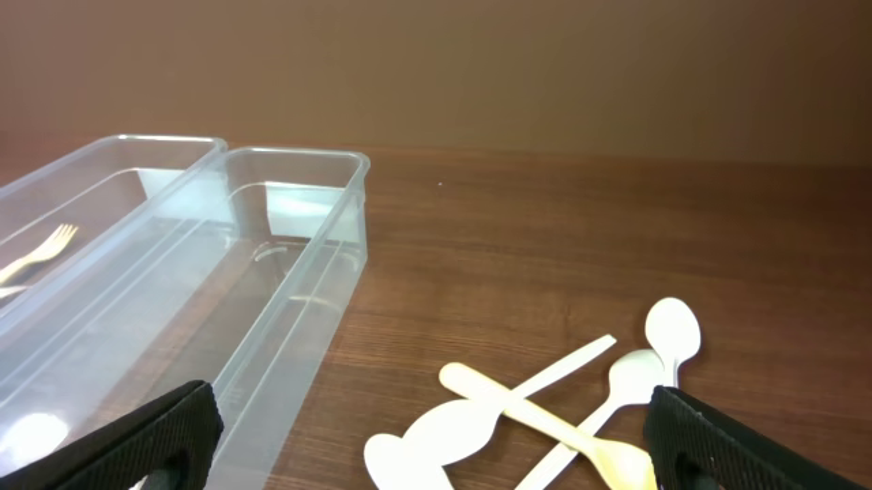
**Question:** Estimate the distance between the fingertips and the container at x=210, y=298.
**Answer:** 33.7 centimetres

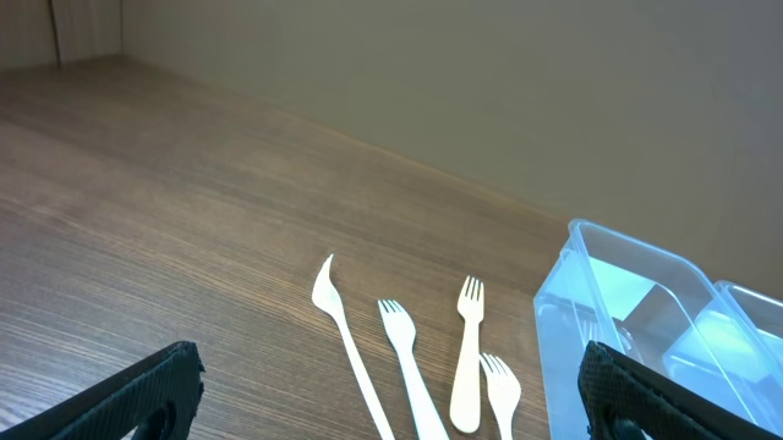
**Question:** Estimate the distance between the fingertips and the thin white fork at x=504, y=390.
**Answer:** 23.6 centimetres

